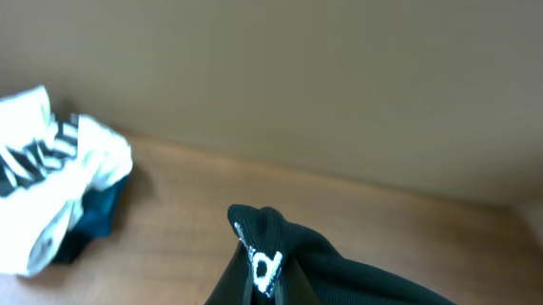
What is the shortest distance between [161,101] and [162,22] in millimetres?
163

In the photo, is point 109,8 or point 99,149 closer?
point 109,8

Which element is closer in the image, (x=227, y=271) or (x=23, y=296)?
(x=227, y=271)

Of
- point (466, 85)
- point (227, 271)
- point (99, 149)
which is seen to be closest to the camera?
point (227, 271)

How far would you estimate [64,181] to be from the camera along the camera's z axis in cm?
41.7

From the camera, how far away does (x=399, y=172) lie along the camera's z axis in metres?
0.765

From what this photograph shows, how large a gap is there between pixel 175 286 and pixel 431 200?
682mm

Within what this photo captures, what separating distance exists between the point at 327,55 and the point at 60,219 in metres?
0.458

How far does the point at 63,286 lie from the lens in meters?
0.451

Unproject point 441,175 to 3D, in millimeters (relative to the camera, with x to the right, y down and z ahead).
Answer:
(429, 57, 780)

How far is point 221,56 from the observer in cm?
49.2

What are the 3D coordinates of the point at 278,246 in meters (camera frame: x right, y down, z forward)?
(0.002, 0.025, 0.082)

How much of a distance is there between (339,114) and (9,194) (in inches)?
20.86

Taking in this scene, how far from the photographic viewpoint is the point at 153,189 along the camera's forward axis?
1.939 feet

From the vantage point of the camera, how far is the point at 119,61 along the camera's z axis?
1.623 ft

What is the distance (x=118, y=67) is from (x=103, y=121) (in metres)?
0.151

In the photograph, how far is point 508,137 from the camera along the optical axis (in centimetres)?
66.5

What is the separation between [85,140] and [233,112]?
255 millimetres

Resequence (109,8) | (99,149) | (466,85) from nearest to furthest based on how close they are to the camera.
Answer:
1. (109,8)
2. (99,149)
3. (466,85)

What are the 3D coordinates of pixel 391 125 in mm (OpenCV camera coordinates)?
(244, -54, 631)

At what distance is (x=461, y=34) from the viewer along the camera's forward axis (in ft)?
1.526

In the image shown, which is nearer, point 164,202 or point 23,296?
point 23,296

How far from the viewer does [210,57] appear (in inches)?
19.43
